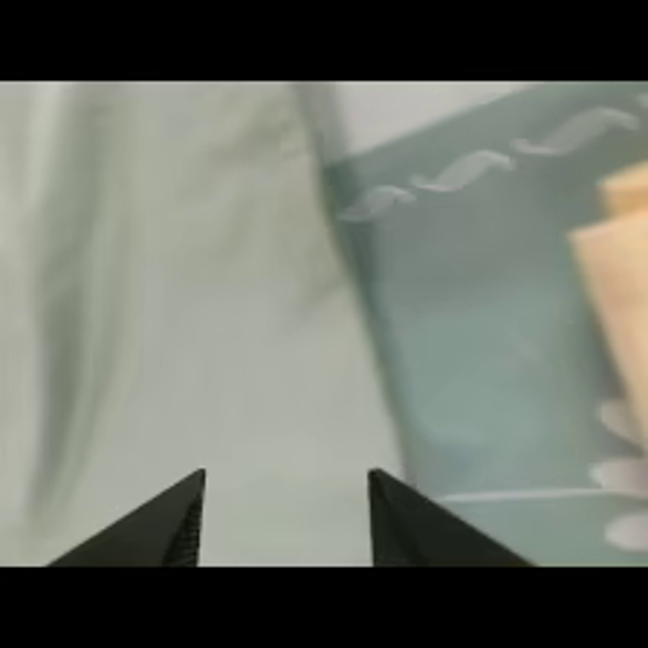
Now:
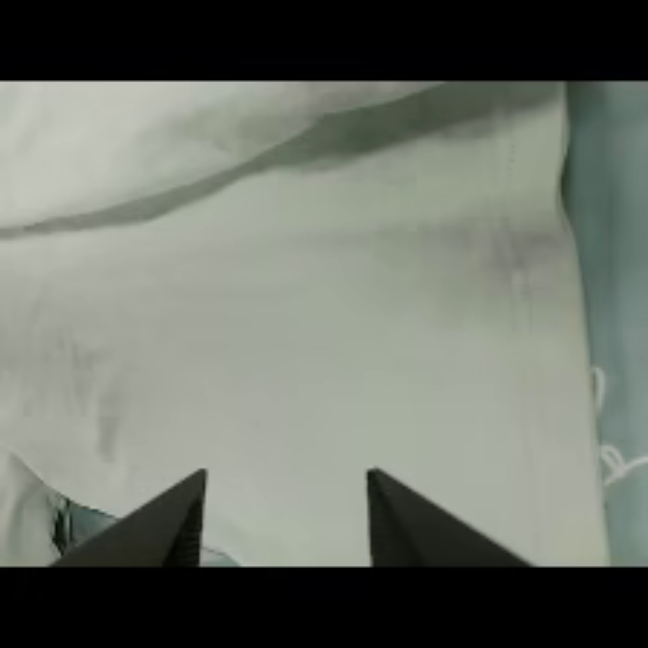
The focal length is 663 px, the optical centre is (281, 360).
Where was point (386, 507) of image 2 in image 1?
on the gripper
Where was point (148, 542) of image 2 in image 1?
on the gripper
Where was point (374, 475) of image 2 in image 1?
on the gripper
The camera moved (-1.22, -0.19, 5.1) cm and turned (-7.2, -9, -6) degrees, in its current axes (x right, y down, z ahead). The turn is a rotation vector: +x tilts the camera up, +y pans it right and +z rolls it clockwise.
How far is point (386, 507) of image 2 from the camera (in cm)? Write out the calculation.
Match in image 1: it moves with the camera, so can't triangulate
Depth ≈ 17.2 cm
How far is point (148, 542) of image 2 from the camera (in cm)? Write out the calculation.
Match in image 1: it moves with the camera, so can't triangulate
Depth ≈ 14.1 cm
